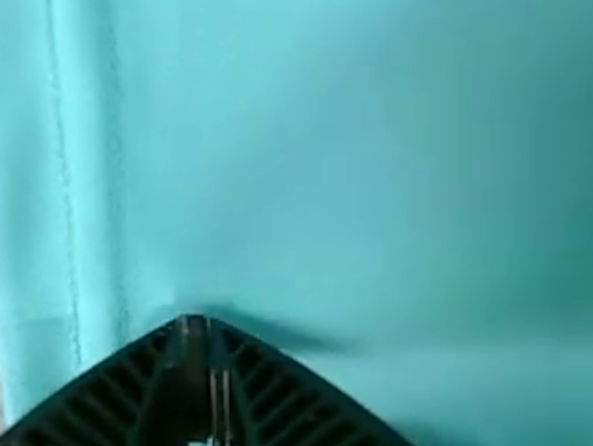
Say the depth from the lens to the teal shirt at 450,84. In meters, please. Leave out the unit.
0.113

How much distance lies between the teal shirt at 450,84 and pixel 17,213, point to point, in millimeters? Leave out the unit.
64

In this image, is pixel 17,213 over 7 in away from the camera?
No.

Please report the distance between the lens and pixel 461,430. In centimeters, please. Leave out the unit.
14.2

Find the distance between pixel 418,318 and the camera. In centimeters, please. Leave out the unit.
13.3

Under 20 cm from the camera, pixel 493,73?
Yes.

